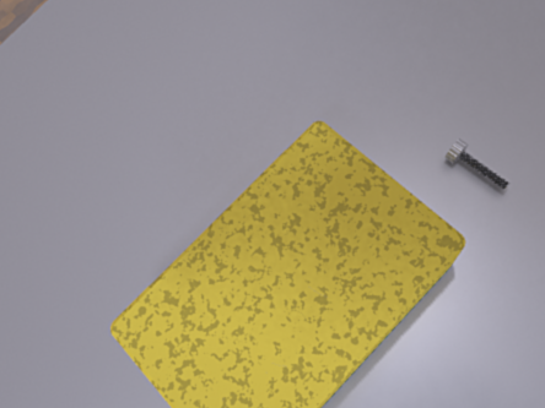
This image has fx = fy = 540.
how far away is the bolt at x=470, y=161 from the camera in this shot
21.3 centimeters
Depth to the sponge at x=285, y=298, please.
18.1 centimeters
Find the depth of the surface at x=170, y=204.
23.7 centimeters
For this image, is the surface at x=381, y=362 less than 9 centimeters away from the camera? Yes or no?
No
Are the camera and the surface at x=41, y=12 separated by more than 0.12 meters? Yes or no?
Yes
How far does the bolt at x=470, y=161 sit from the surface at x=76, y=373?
17.9 centimeters
